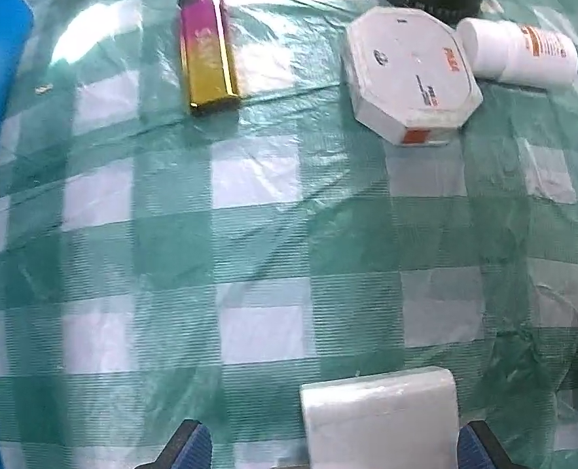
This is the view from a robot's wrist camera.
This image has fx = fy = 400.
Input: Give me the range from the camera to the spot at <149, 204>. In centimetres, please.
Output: 15.6 cm.
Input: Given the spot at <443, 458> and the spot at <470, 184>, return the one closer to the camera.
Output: The spot at <443, 458>.
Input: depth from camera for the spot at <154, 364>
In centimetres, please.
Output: 14.0 cm.
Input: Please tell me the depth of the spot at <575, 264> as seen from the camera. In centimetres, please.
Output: 14.8 cm.
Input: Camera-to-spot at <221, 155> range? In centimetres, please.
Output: 16.1 cm.
